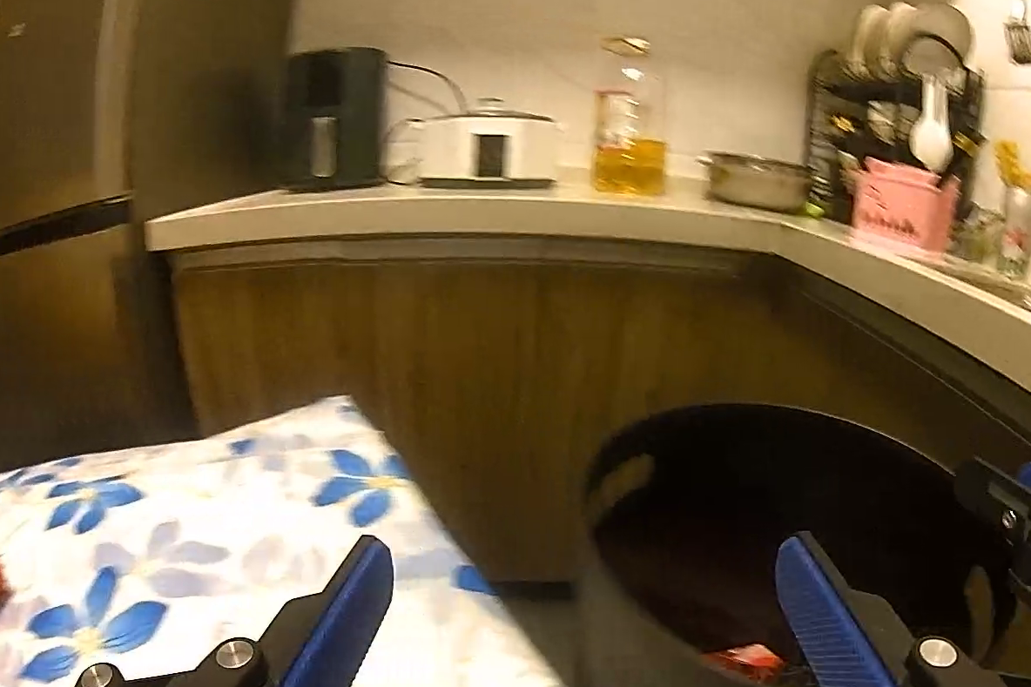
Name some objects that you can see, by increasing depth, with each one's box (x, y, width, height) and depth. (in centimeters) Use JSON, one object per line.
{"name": "red wrapper", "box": [707, 643, 78, 40], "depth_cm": 33.5}
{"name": "pink plastic basket", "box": [852, 159, 108, 94], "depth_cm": 66.3}
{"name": "black dish rack", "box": [805, 50, 181, 175], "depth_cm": 70.9}
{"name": "black air fryer", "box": [281, 47, 106, 144], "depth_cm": 84.9}
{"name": "white rice cooker", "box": [417, 98, 144, 91], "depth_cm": 86.3}
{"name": "cooking oil bottle", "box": [592, 37, 74, 158], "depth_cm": 98.0}
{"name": "metal pot", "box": [699, 152, 113, 61], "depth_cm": 103.3}

